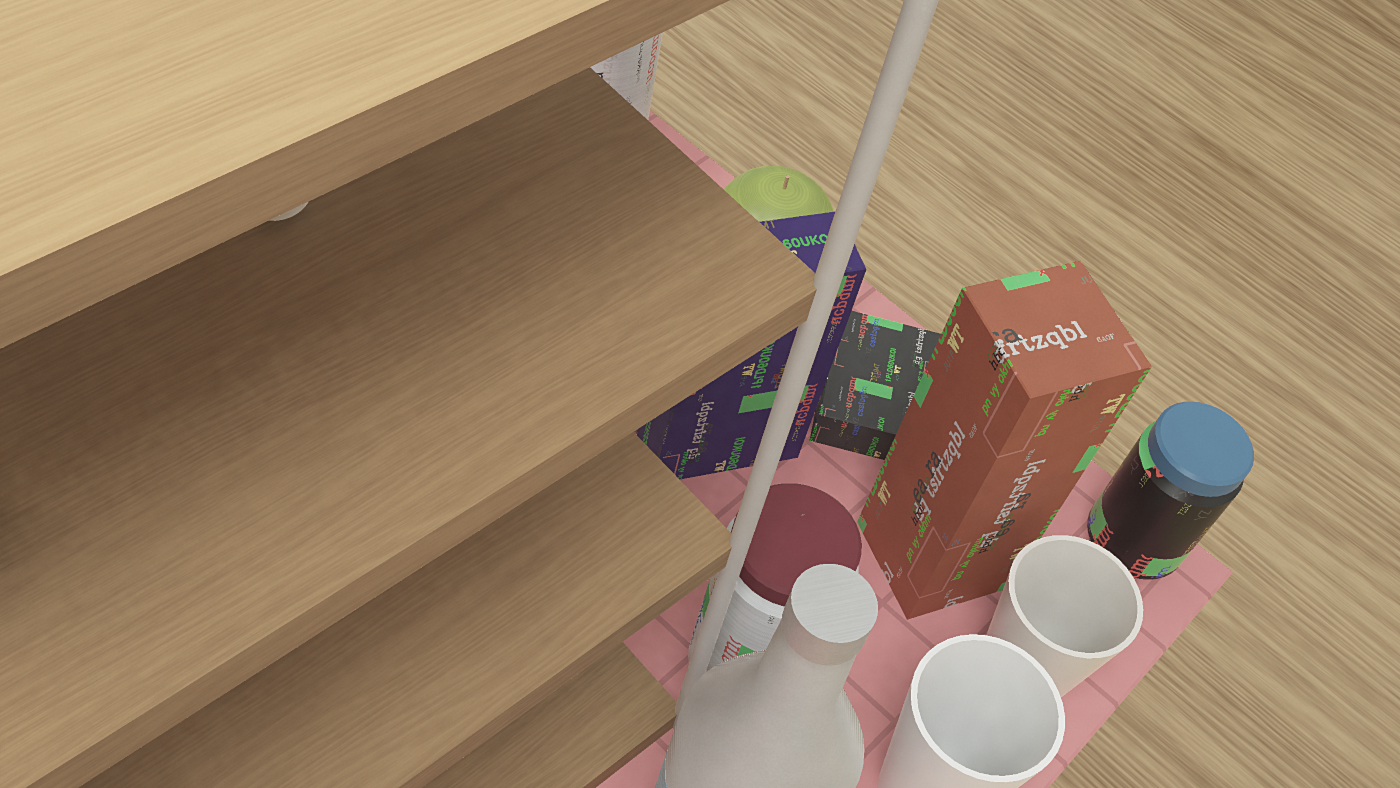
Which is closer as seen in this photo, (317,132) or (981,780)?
(317,132)

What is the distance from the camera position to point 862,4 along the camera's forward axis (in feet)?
7.612

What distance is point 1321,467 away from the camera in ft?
6.274

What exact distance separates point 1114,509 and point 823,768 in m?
0.366

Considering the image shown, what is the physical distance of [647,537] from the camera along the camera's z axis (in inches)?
25.27

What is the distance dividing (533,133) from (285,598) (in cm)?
19.7

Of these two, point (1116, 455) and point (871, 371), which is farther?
point (1116, 455)

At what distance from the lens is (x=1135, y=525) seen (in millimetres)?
858

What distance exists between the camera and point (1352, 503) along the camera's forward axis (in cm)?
188.5

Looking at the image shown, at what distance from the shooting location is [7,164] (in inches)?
10.41

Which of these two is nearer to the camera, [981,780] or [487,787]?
[981,780]

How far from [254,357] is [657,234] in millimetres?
139

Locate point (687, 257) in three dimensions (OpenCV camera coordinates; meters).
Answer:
(-0.004, -0.046, 0.507)

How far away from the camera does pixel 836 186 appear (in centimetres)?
207.9

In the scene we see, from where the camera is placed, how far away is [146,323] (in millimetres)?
459

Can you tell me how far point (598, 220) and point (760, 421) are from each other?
366 millimetres

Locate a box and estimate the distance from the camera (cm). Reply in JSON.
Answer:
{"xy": [871, 384], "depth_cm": 91.6}

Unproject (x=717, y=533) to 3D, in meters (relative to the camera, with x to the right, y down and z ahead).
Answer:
(0.008, 0.060, 0.648)

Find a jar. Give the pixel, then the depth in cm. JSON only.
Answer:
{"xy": [1171, 488], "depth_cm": 82.6}
